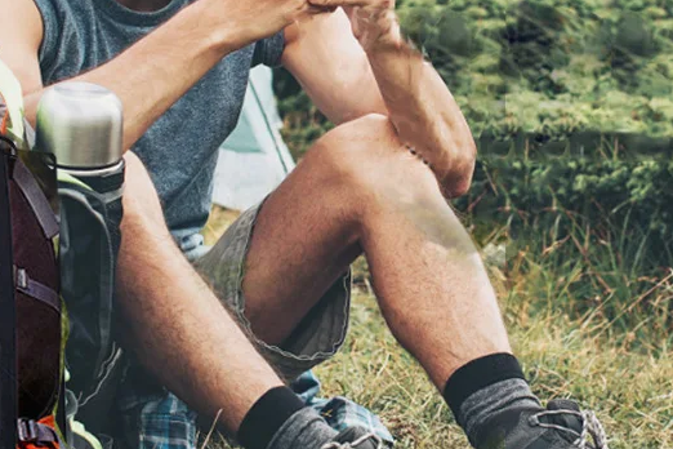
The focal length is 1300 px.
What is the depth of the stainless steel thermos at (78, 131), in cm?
168.3
